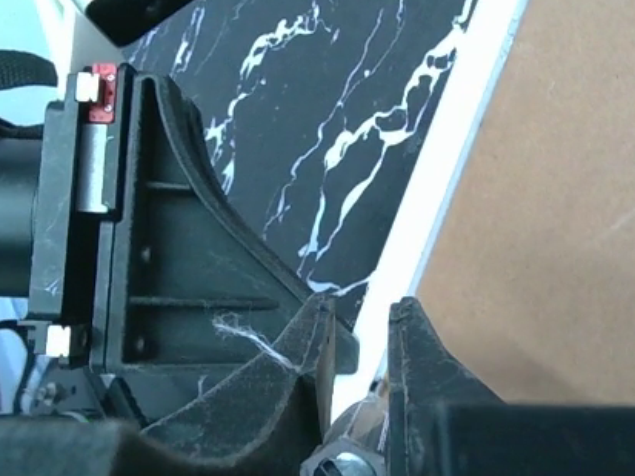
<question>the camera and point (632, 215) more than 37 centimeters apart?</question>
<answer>No.</answer>
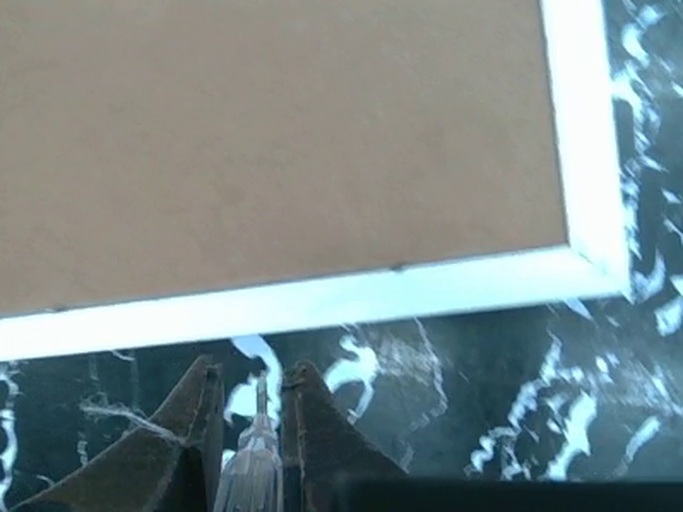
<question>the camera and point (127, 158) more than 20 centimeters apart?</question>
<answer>Yes.</answer>
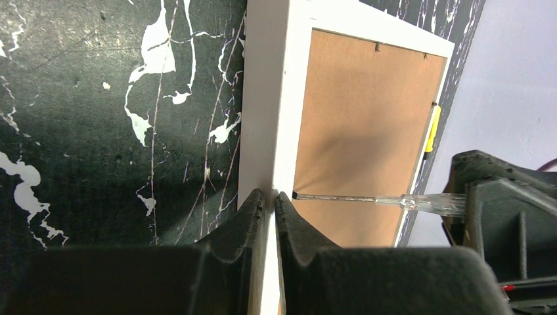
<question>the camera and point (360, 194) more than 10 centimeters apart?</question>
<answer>Yes.</answer>
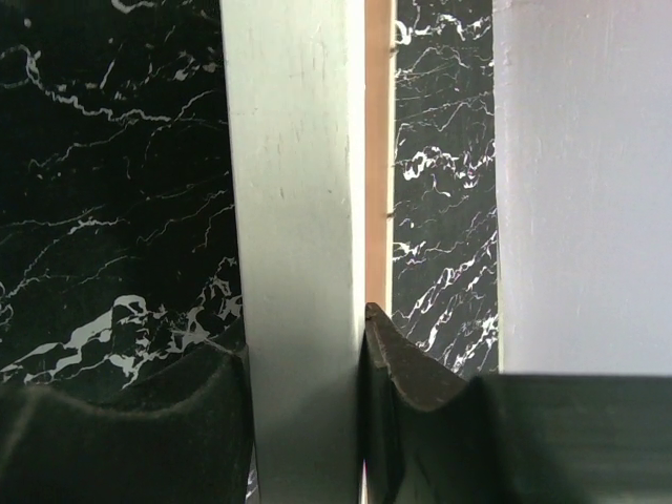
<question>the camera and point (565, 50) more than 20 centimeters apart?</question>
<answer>Yes.</answer>
